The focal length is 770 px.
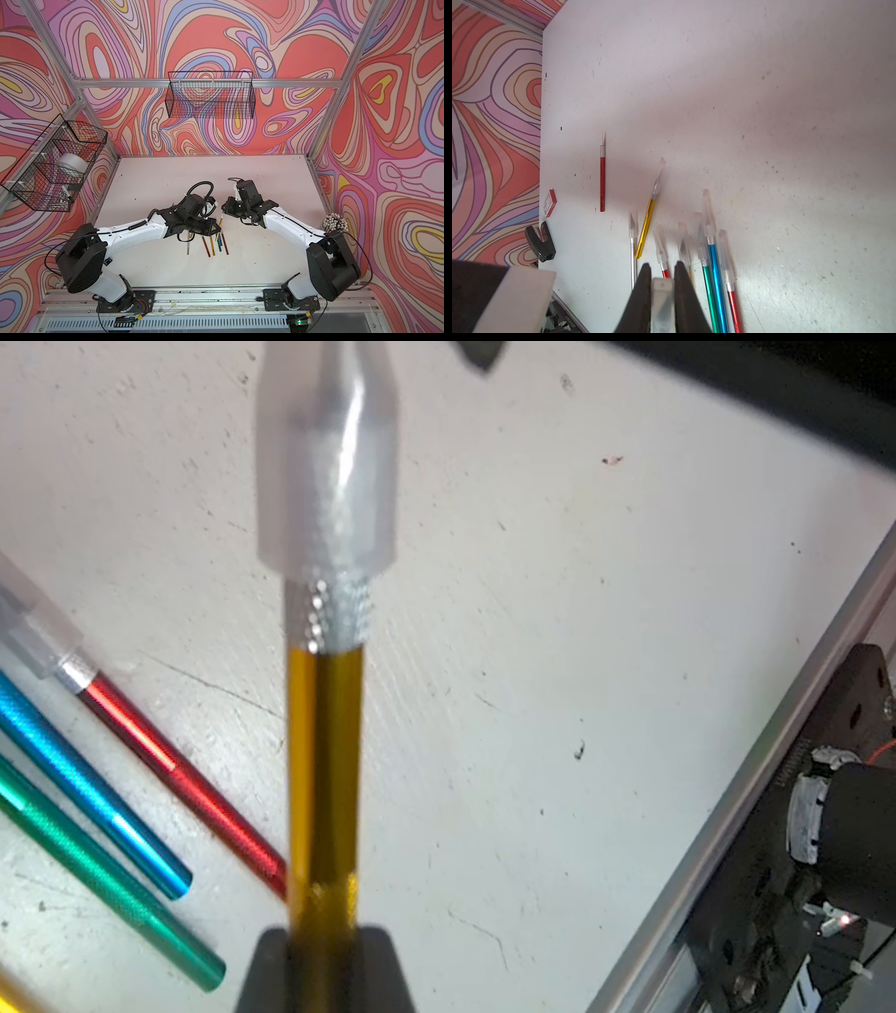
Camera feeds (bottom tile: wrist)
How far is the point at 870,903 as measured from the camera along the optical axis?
37.5 cm

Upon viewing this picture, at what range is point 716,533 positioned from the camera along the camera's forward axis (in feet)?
1.130

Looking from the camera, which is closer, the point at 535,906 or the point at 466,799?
the point at 466,799

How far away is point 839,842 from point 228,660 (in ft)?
0.968

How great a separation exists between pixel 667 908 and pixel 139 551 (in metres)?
0.253

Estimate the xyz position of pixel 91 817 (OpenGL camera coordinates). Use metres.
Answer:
(-0.078, -0.029, -0.163)

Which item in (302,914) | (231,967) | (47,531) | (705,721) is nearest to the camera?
(302,914)

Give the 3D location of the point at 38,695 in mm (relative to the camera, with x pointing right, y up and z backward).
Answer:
(-88, -4, -154)

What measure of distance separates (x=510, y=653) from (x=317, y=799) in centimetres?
18.1

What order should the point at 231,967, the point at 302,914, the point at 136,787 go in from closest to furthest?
the point at 302,914, the point at 136,787, the point at 231,967

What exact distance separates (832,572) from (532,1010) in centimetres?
26.8

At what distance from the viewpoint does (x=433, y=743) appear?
0.783 feet

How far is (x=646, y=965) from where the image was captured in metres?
0.329

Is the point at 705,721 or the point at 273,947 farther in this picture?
the point at 705,721

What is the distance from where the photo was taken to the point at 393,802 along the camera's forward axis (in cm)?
23.0

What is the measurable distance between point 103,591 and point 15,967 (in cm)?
7.7

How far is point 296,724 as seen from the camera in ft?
0.265

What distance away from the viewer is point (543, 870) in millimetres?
281

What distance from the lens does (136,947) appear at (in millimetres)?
179

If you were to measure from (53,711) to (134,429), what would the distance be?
62 mm

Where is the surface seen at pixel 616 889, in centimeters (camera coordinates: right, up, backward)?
(5.8, -7.0, -31.2)

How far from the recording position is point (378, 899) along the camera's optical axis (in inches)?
9.06

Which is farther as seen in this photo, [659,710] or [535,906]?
[659,710]
